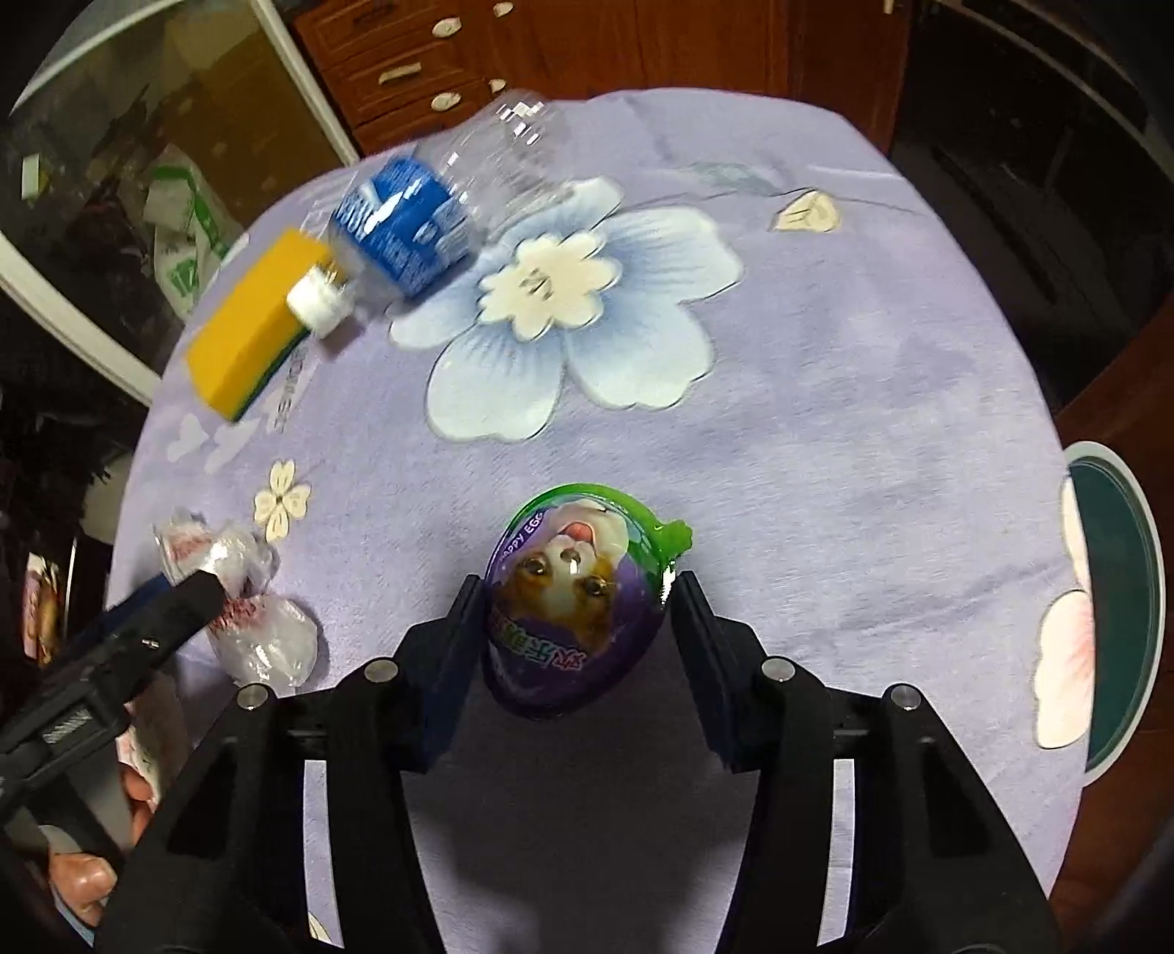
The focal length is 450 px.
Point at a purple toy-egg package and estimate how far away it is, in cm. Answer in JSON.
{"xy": [575, 609], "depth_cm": 10.2}
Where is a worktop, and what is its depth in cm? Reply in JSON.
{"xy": [844, 440], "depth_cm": 14.0}
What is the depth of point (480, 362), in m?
0.181
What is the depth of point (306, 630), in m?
0.137
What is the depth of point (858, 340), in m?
0.153
